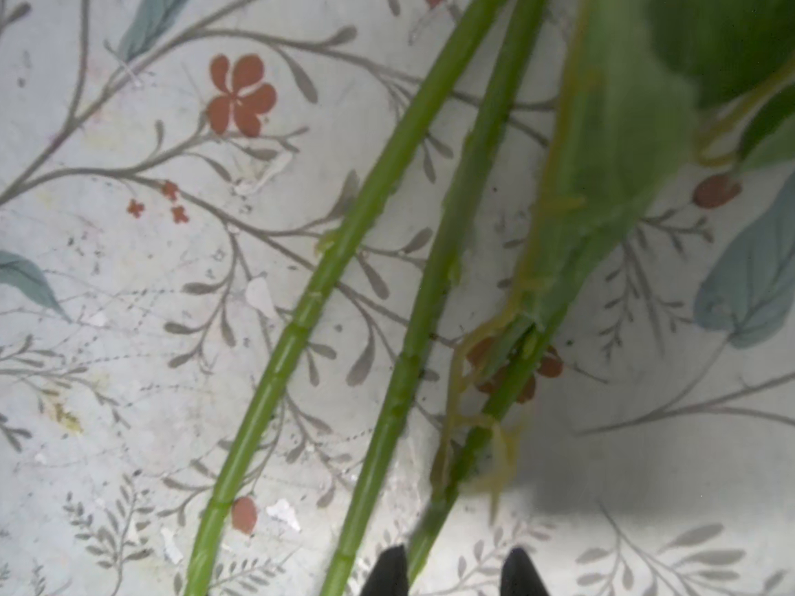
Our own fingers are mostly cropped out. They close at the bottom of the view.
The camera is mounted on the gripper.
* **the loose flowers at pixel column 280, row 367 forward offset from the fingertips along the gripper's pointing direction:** 2.9 cm
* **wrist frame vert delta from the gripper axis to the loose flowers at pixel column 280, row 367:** 2.8 cm up
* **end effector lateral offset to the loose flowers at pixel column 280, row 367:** 3.9 cm to the left
